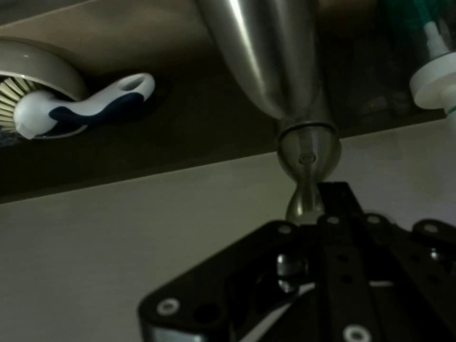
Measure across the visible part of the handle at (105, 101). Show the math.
Physical span: about 10.7 cm
Opposite edges: (52, 119), (154, 86)
Span in the image = sqrt((154 - 52)^2 + (119 - 86)^2) = 107 px
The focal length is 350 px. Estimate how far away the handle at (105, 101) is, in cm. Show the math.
Distance = focal length * physical span / span in the image = 350 * 10.7 / 107 = 35.0 cm
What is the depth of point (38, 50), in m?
0.337
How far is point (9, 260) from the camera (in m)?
0.418
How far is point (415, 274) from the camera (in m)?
0.090
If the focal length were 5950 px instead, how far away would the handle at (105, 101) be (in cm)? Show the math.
Distance = focal length * physical span / span in the image = 5950 * 10.7 / 107 = 595.0 cm
